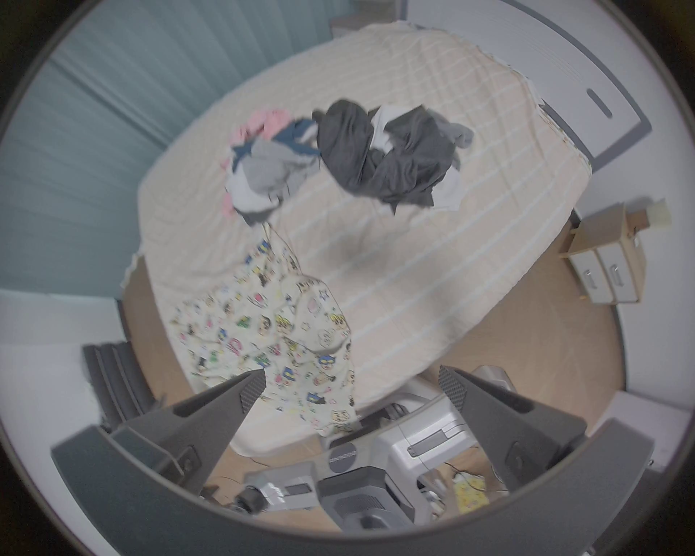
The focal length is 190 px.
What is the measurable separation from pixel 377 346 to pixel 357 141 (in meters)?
0.54

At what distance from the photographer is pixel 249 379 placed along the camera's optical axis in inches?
3.00

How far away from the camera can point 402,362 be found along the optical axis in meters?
0.43

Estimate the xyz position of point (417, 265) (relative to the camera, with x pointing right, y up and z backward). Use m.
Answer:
(0.171, 0.031, -0.439)

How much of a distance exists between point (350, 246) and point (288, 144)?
32.1cm

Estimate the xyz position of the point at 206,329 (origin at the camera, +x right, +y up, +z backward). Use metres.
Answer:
(-0.451, -0.165, -0.501)

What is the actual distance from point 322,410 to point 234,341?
31.3 cm

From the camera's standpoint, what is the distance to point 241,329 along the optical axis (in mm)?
475

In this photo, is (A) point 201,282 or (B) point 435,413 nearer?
(B) point 435,413

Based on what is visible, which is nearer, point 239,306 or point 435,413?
point 435,413

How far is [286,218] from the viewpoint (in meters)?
0.49

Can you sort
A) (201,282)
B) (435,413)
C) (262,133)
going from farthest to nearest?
(201,282), (262,133), (435,413)

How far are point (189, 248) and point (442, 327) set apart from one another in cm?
83.1

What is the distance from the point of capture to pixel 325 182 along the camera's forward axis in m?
0.49

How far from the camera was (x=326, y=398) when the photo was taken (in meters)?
0.43

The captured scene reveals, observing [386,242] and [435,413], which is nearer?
[435,413]

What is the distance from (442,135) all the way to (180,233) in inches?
34.69

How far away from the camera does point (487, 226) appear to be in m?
0.42

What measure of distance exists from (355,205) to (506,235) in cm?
43.0

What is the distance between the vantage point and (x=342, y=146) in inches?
18.04

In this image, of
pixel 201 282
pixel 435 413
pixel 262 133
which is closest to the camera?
pixel 435 413

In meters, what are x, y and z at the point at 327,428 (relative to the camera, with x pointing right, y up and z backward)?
(-0.056, -0.420, -0.434)

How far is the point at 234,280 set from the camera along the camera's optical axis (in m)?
0.50
